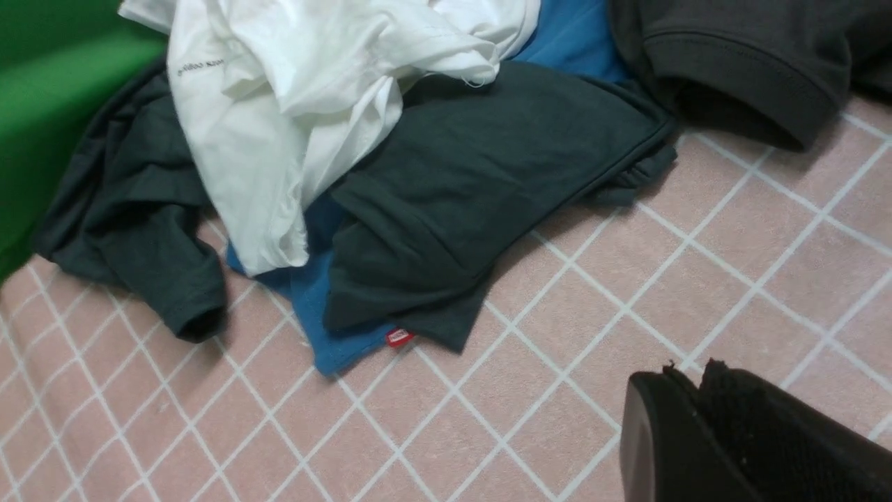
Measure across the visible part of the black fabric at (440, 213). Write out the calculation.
Physical size ≈ 20.2 cm
Edge pixels: (324, 315), (594, 81)
Size in the image = √((594 − 324)² + (315 − 81)²) = 357 px
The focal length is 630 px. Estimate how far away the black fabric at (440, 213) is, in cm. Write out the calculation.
Depth = focal length × physical size / size in the image = 630 × 20.2 / 357 = 35.6 cm
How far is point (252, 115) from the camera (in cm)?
40.3
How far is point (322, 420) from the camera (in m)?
0.381
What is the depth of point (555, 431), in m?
0.328
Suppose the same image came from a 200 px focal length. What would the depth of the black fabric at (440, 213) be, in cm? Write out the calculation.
Depth = focal length × physical size / size in the image = 200 × 20.2 / 357 = 11.3 cm
